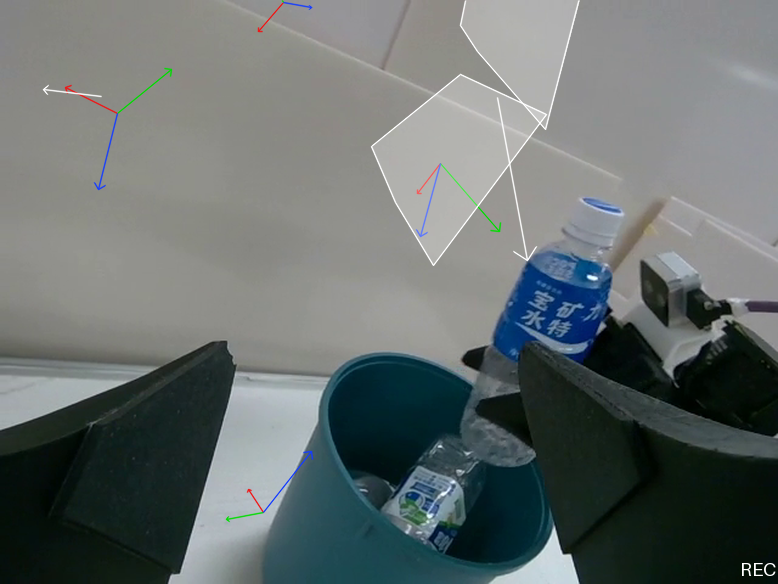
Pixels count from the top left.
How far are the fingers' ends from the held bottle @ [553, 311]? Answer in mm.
186

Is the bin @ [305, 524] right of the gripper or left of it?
left

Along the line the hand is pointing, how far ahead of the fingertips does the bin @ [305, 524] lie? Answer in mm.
28

